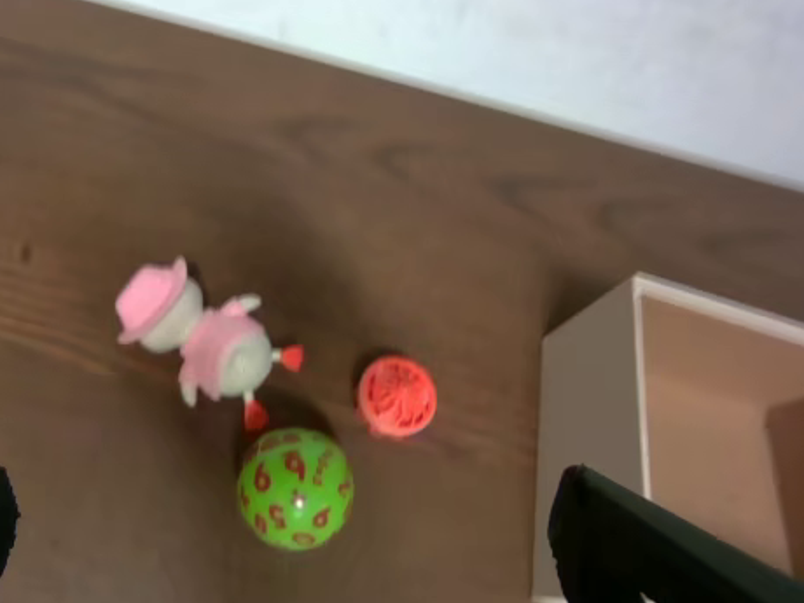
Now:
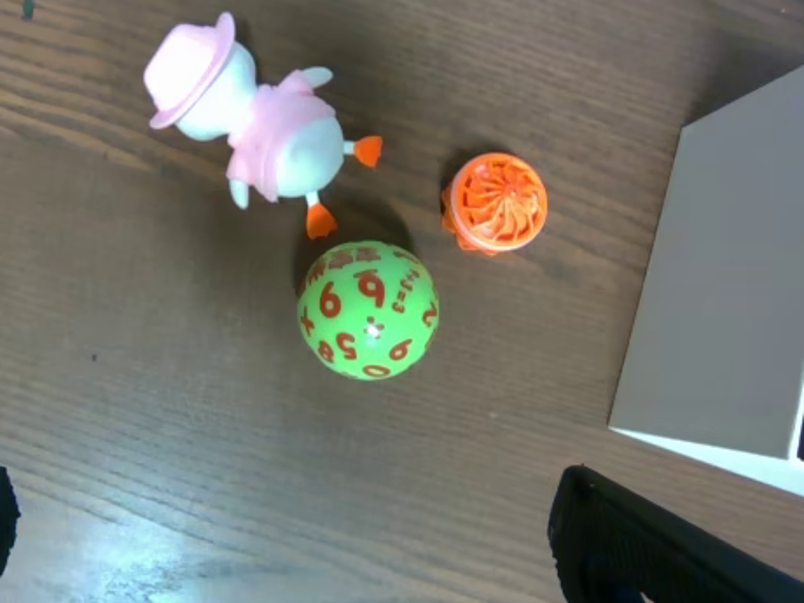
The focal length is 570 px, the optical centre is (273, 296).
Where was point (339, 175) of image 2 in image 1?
[270, 378]
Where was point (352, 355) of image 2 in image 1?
[282, 525]
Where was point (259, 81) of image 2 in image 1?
[205, 306]
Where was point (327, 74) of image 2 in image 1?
[258, 300]
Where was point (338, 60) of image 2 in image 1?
[266, 290]
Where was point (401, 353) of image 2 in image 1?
[322, 521]
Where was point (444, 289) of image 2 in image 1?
[359, 468]
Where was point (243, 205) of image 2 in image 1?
[192, 403]
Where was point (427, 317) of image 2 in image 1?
[342, 489]
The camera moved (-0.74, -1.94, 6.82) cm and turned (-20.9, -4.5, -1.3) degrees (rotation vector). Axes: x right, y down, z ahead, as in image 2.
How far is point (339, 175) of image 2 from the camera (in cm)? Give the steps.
In image 1: (270, 378)
Lens distortion: small
Corrected for the turn = (270, 378) rotated by (20.9, 4.5, 1.3) degrees = (316, 168)
Shift in x = 316 - 339 = -23 px
Pixels from centre = 316 - 273 = 43 px
Depth = (focal length * move right - pixels from centre * move ahead) / shift = (570 * (-0.74) - 43 * 6.82) / (-23) = (-421.8 - 293.26) / (-23) = -715.06 / (-23) = 31.1 cm
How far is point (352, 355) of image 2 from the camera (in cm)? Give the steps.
In image 1: (282, 525)
Lens distortion: small
Corrected for the turn = (282, 525) rotated by (20.9, 4.5, 1.3) degrees = (323, 307)
Shift in y = 307 - 355 = -48 px
Pixels from centre = 307 - 296 = 11 px
Depth = (focal length * move down - pixels from centre * move ahead) / shift = (570 * (-1.94) - 11 * 6.82) / (-48) = (-1105.8 - 75.02) / (-48) = -1180.82 / (-48) = 24.6 cm
